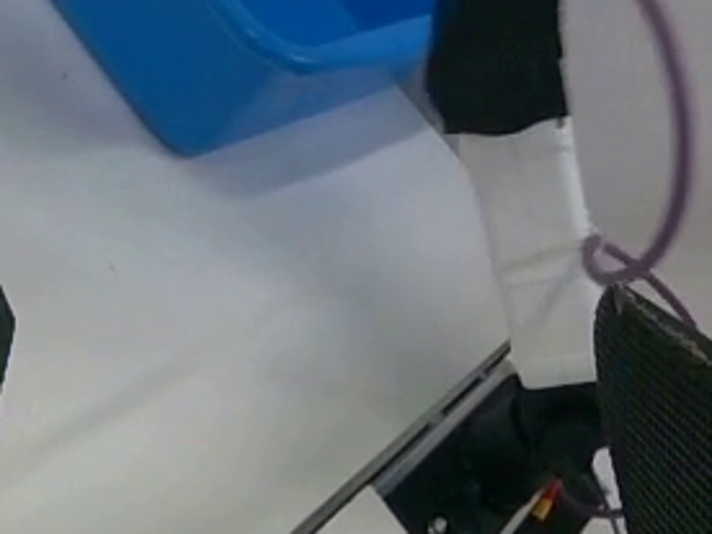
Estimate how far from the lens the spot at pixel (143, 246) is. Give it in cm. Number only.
66.0
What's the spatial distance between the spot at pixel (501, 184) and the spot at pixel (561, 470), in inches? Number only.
8.9
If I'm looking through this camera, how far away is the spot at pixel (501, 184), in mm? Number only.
515
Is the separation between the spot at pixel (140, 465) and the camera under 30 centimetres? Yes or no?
No.
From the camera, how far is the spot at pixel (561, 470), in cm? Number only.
65.2
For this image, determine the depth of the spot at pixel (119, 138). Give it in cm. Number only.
70.2
